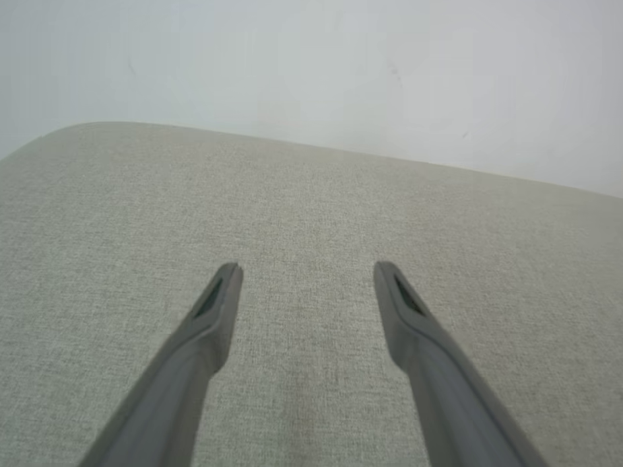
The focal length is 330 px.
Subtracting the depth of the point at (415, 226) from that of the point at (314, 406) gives -13 centimeters.
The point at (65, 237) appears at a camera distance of 22 centimeters.
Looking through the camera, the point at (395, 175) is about 38 centimeters away.
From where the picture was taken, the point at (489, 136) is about 63 centimeters away.
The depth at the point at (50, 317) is 17 centimeters.
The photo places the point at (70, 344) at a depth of 16 centimeters.
